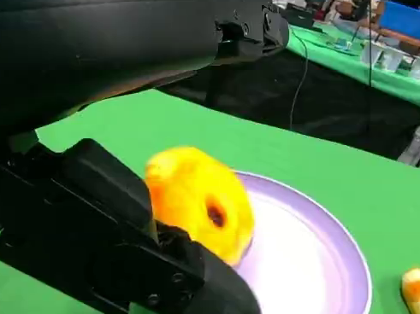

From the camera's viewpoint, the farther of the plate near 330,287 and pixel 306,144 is pixel 306,144.
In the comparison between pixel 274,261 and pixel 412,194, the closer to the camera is pixel 274,261.
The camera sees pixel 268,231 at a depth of 31.5 centimetres.
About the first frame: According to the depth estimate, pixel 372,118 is 94.3 centimetres from the camera.
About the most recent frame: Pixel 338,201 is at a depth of 41.0 centimetres.
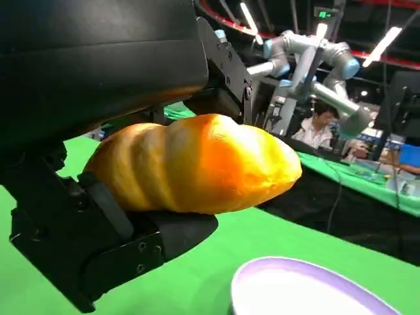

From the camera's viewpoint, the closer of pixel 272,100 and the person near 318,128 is pixel 272,100.
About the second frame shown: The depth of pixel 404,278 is 42.4 centimetres.
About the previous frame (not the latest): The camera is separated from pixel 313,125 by 98.5 centimetres.
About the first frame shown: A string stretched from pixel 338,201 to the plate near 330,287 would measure 16.1 centimetres.
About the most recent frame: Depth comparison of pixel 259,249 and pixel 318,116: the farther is pixel 318,116.
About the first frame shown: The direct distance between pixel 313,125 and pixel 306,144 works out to 47.7 centimetres.
